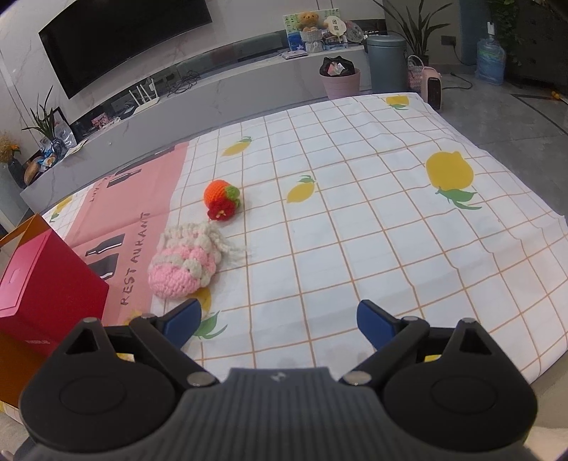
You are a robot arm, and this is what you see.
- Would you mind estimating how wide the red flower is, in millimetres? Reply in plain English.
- Around 32 millimeters across.
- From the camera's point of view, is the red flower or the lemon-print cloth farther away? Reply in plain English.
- I think the red flower.
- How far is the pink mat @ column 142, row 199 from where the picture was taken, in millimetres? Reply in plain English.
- 418 millimeters, roughly.
